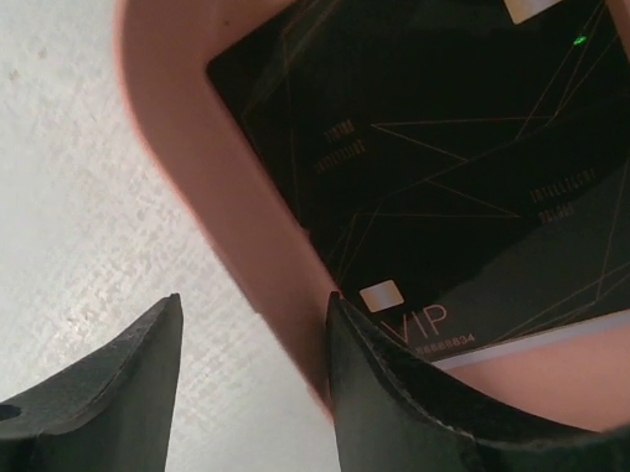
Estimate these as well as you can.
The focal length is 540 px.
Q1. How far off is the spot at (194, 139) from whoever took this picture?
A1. 14.2 cm

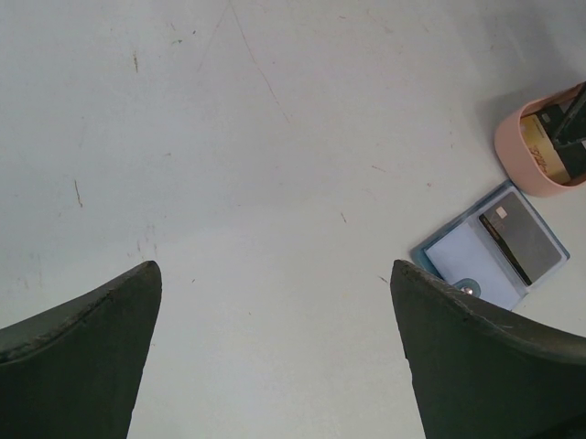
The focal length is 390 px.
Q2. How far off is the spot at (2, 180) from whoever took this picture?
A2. 31.8 cm

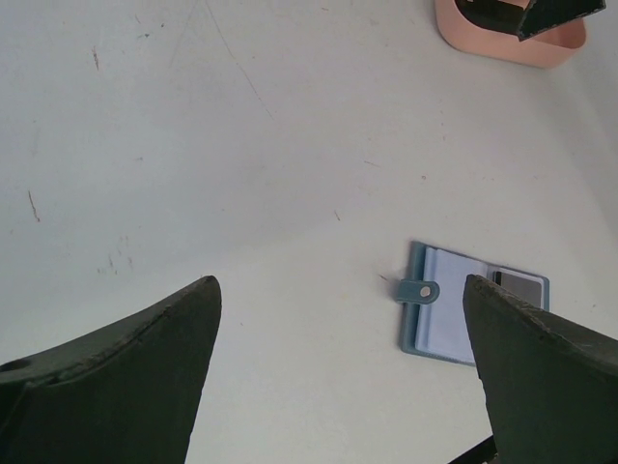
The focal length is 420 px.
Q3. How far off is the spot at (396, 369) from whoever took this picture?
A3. 35.8 cm

